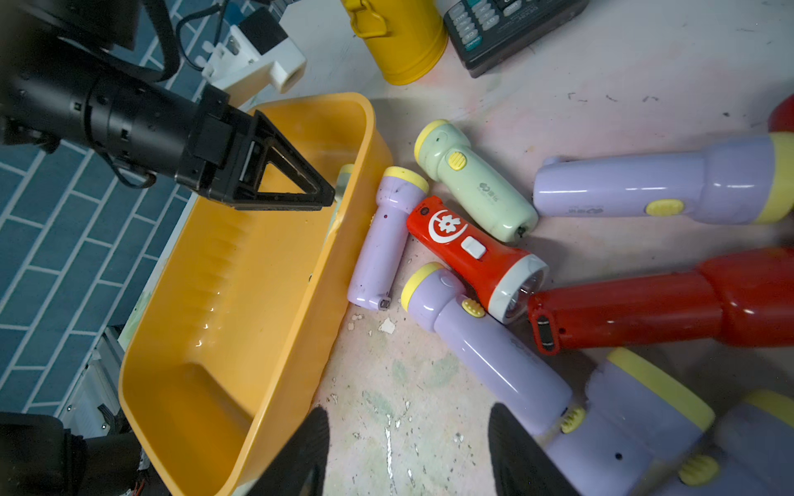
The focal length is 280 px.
- required lateral move for the glossy red plastic flashlight seen at [503, 271]: right
- finger-to-shallow orange-yellow plastic tray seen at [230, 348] gap (centimetres): 33.6
- the calculator from fingertips, gripper axes (centimetres; positive means right and up and forward): (8.9, 15.5, 28.3)
- the glossy red plastic flashlight seen at [503, 271] camera range (centimetres): 18.2
